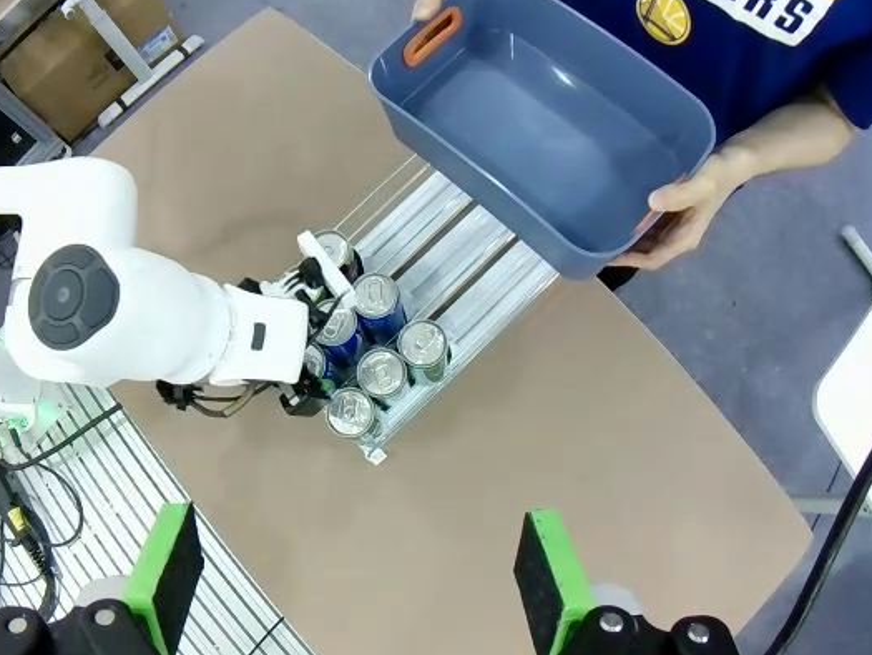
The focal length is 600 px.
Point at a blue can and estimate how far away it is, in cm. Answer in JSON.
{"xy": [341, 338], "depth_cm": 62.8}
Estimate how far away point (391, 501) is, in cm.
73.0
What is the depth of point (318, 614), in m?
0.717
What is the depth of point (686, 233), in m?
0.467
